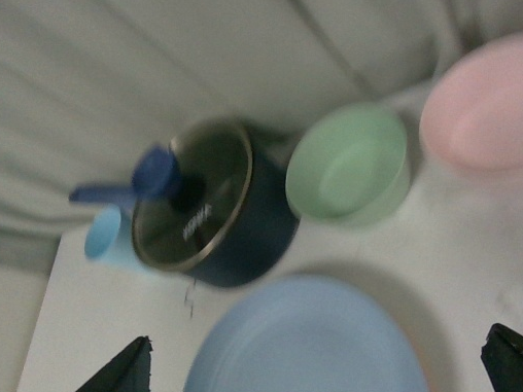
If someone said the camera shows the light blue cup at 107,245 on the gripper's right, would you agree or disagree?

Disagree.

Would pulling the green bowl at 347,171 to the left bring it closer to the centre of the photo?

Yes.

